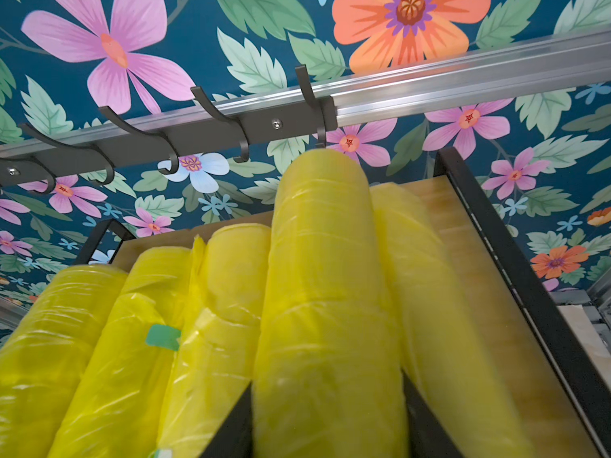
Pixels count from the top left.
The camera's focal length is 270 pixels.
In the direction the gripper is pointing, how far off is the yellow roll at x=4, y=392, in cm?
1.2 centimeters
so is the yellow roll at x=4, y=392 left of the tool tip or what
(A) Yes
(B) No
(A) Yes
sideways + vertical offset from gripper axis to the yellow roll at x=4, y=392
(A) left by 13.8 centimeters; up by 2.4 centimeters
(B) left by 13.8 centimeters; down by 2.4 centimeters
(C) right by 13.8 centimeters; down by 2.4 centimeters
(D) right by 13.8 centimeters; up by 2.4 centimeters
(B) left by 13.8 centimeters; down by 2.4 centimeters
